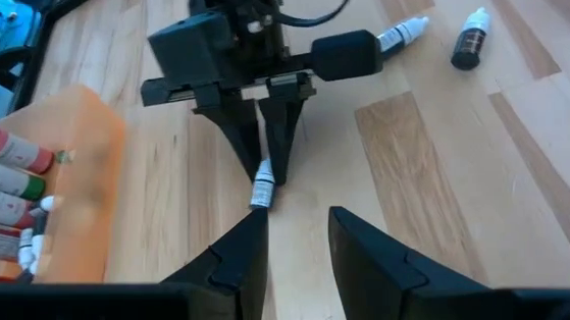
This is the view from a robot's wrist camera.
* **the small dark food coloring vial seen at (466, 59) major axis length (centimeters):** 5.0
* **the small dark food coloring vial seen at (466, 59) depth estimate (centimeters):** 23.4
